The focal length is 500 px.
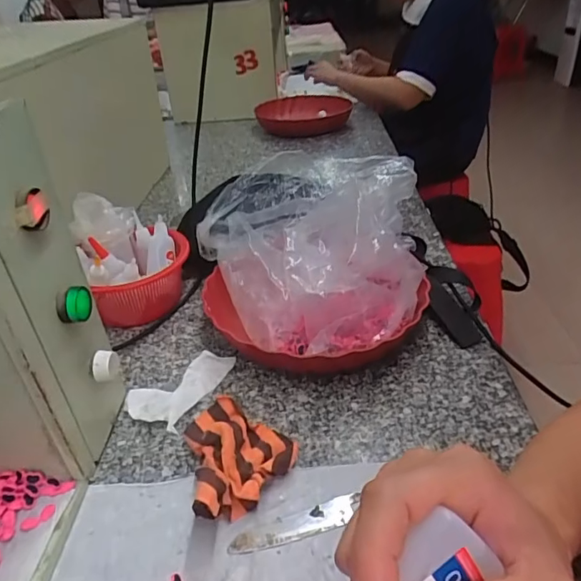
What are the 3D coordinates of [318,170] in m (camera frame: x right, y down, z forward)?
(0.040, -0.171, 0.706)

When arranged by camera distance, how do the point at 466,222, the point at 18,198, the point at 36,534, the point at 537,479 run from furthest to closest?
the point at 466,222
the point at 36,534
the point at 18,198
the point at 537,479

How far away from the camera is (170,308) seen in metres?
0.61

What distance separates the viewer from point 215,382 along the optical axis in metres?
0.50

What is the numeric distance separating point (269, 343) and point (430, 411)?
16.9 cm

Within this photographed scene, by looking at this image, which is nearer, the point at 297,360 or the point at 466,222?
the point at 297,360

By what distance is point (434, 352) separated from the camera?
0.52m

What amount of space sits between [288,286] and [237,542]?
0.758 feet

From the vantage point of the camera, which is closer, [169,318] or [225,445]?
[225,445]

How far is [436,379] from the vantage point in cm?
48.8

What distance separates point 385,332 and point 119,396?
0.27 m

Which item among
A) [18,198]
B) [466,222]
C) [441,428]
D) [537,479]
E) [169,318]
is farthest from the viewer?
[466,222]

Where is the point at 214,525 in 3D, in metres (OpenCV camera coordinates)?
(-0.057, 0.176, 0.370)

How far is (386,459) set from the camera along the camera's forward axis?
41.6 cm

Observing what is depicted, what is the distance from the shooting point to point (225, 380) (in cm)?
50.5

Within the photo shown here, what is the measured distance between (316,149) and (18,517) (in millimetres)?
947

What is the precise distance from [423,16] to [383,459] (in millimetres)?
1292

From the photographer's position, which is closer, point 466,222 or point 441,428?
point 441,428

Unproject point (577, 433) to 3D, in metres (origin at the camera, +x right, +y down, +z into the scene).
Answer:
(0.196, 0.098, 0.338)

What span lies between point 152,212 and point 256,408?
20.28 inches

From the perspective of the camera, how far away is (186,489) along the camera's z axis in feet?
1.31

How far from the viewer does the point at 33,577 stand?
1.108 feet

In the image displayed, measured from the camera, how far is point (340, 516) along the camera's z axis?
1.216ft
